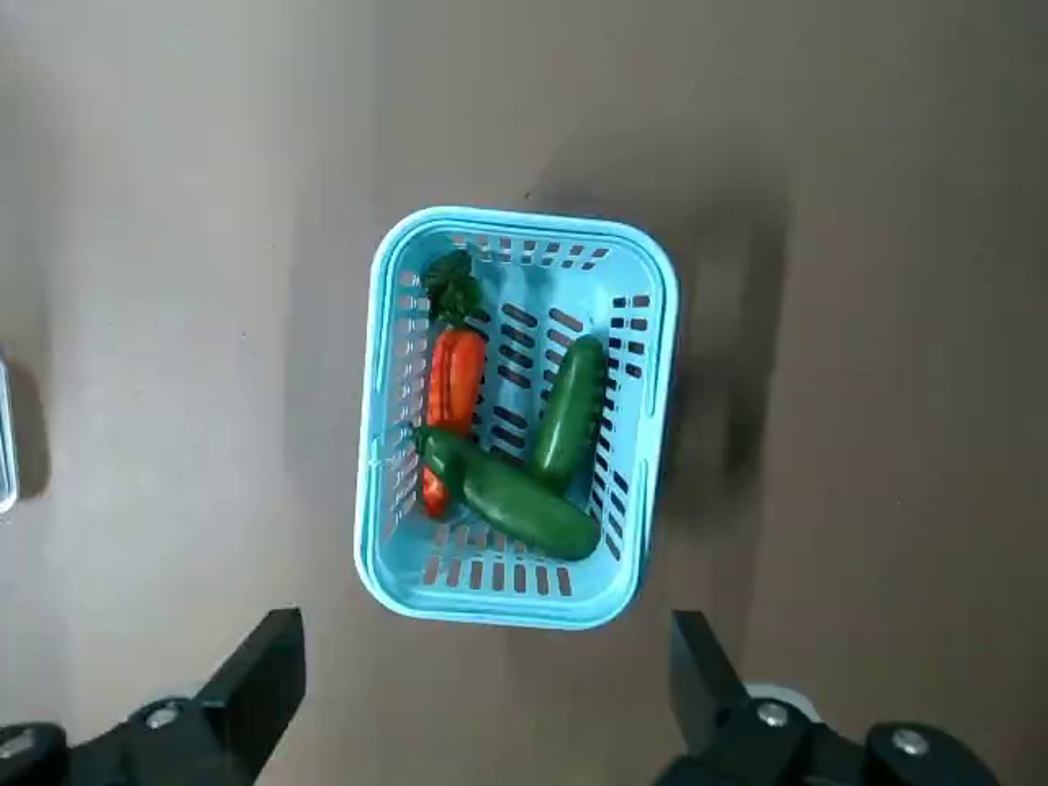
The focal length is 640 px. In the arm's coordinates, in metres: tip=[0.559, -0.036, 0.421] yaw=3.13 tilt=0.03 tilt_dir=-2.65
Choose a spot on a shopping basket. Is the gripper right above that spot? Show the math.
Shopping basket: at (506, 411)
Where the gripper would land: (507, 409)
Error right in the image ≈ 0.000 m
Error up in the image ≈ -0.002 m
Image right, in the arm's axes = (cos(yaw), sin(yaw)) = (cos(3.13), sin(3.13)) = (-1.000, 0.012)
Image up, in the arm's axes = (-sin(yaw), cos(yaw)) = (-0.012, -1.000)
Move = error right * image right + error up * image up = 0.000 * (-1.000, 0.012) + (-0.002) * (-0.012, -1.000) = (0.000, 0.002) m
Goal = tip + move = (0.559, -0.036) + (0.000, 0.002) = (0.559, -0.034) m
Length of the move = sqrt(0.000^2 + 0.002^2) = 0.002 m
Lined up (within 0.02 m)? 0.002 < 0.02, so yes
